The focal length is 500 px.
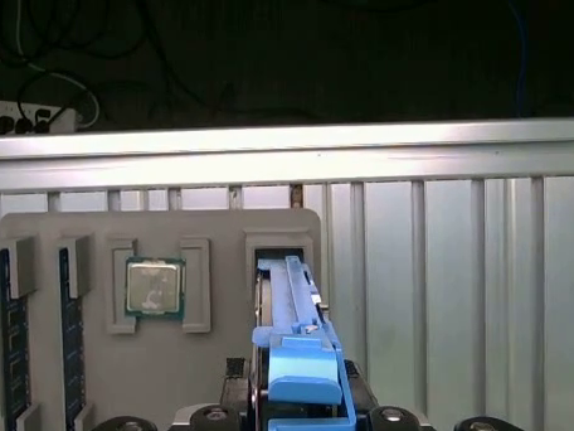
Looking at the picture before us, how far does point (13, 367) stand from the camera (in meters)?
0.305

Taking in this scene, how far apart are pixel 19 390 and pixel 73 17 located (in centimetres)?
102.5

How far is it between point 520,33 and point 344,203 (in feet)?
3.450

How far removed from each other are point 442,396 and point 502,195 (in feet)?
0.464

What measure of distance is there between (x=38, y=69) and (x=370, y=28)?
776 millimetres

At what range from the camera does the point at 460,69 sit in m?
1.154

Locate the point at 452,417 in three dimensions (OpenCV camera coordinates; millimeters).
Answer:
(112, 137, 349)

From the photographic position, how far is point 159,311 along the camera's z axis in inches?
12.29

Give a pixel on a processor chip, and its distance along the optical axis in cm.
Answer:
(152,289), 31.0 cm

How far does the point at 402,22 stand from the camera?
3.721 ft

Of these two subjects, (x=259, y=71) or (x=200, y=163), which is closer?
(x=200, y=163)

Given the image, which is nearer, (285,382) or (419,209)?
(285,382)

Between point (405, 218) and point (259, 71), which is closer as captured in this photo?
point (405, 218)

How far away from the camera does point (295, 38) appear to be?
3.689ft

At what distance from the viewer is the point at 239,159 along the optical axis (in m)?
0.325

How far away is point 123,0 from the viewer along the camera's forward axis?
109.9cm

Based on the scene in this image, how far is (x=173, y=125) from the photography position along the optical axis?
113.2 centimetres

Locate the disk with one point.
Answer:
(286, 286)

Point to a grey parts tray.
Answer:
(222, 229)

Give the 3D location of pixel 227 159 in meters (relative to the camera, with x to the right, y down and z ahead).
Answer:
(-0.039, -0.037, 0.325)
